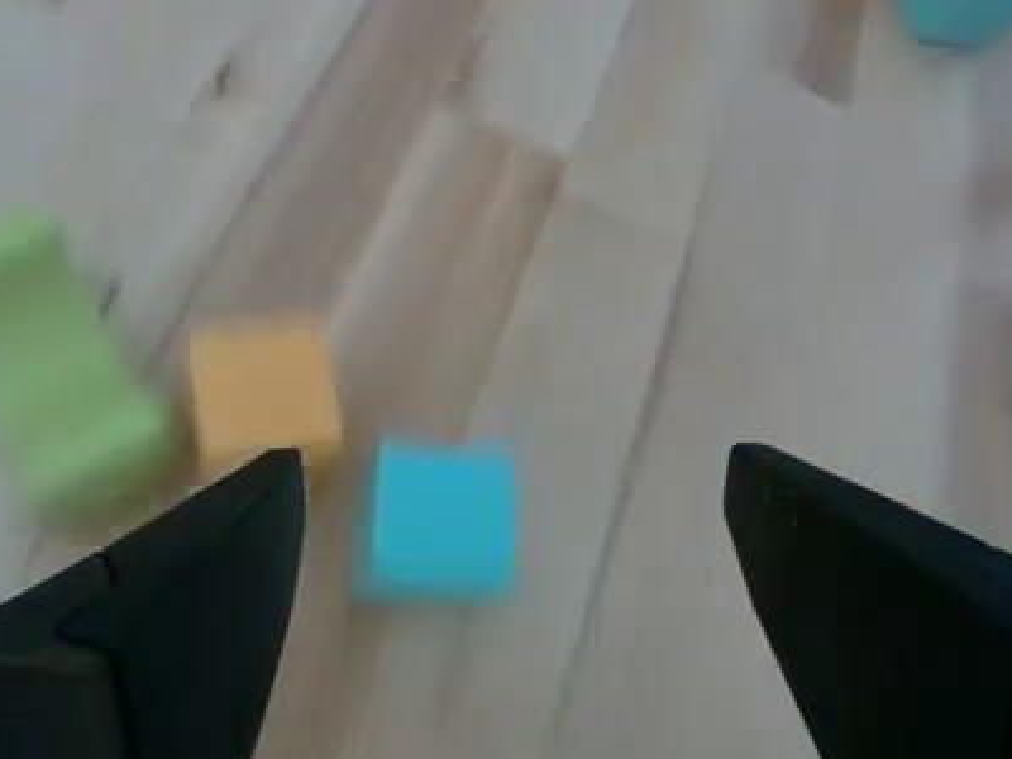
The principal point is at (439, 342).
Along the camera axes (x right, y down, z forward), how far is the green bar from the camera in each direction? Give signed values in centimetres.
(-8.7, 0.5, 17.7)

